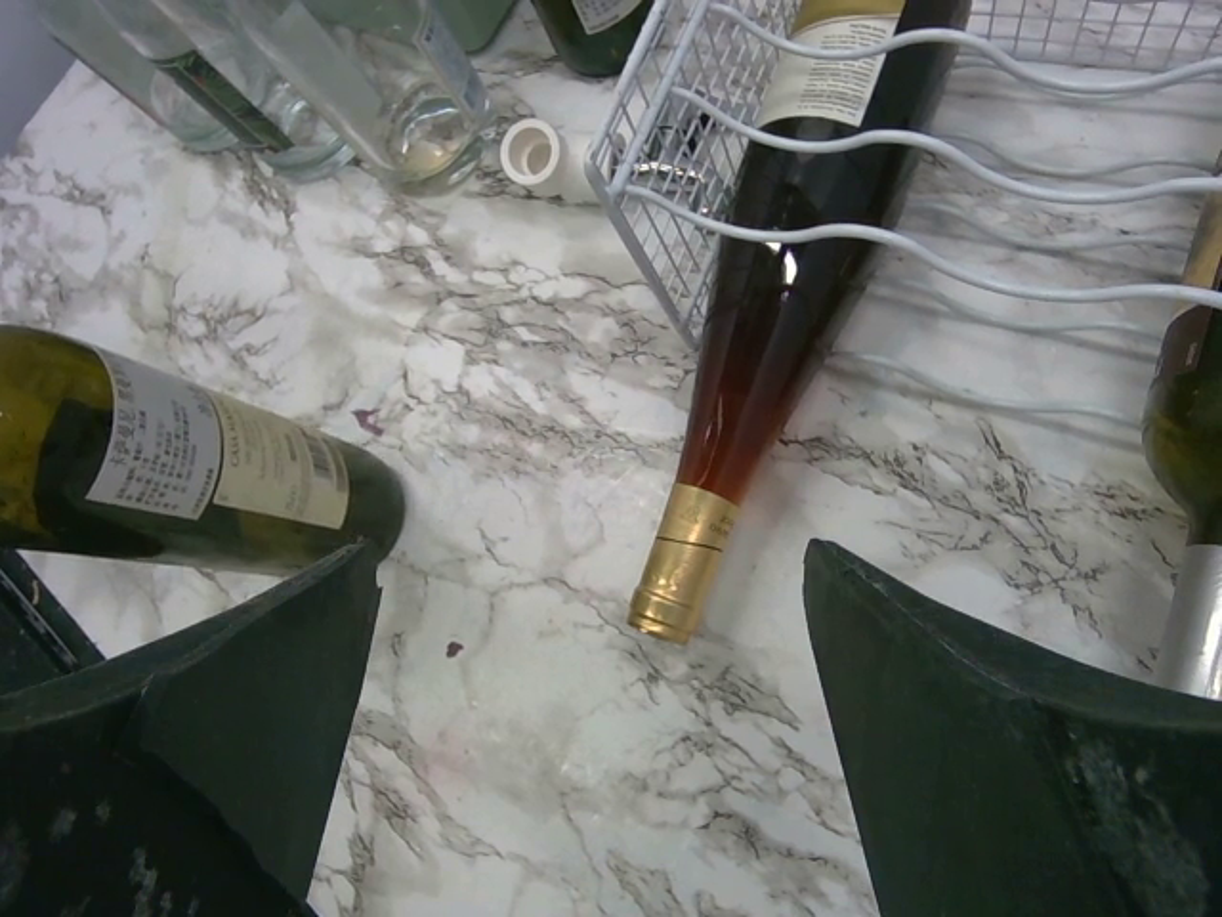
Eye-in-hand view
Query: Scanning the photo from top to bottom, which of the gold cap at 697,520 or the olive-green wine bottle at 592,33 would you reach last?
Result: the gold cap
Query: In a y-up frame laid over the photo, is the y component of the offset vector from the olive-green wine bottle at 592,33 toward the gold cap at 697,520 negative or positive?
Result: negative
